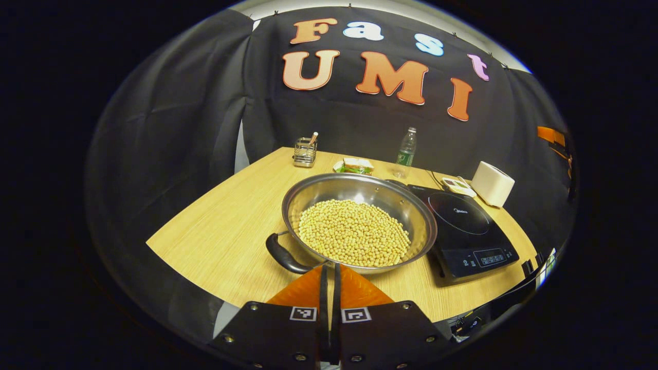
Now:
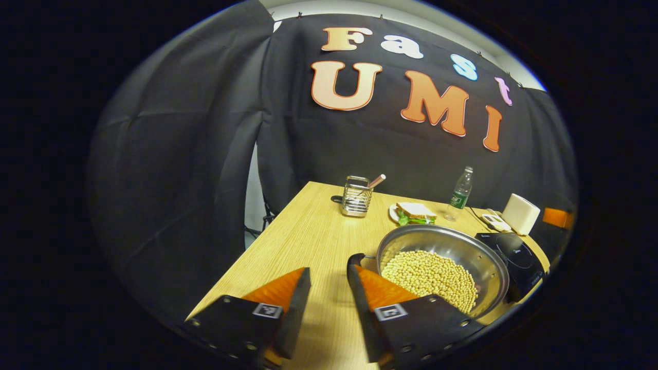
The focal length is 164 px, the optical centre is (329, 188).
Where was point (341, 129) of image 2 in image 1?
[307, 105]
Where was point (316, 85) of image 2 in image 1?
[286, 72]
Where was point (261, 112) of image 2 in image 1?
[245, 97]
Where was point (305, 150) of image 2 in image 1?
[281, 124]
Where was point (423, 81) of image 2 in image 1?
[378, 59]
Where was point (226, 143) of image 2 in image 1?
[218, 124]
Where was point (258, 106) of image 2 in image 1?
[241, 93]
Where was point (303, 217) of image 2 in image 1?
[262, 167]
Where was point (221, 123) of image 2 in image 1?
[213, 110]
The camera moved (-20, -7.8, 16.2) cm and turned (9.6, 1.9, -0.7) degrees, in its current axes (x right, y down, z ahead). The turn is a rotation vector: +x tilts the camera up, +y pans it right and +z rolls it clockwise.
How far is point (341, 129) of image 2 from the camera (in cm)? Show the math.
Match in image 1: (307, 105)
Lens distortion: too large to triangulate
Estimated depth ≈ 72.1 cm
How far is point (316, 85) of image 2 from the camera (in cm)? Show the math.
Match in image 1: (286, 72)
Lens distortion: too large to triangulate
Estimated depth ≈ 65.7 cm
